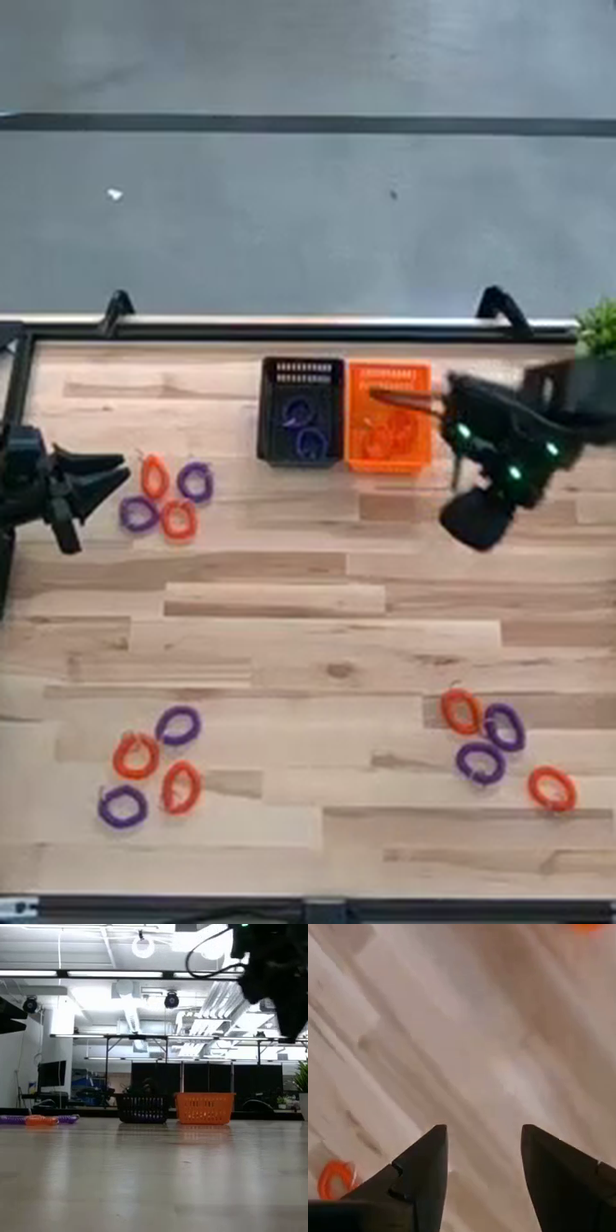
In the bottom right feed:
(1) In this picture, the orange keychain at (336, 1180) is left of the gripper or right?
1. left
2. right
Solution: 1
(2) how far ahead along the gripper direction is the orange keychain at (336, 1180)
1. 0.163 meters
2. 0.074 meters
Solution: 1
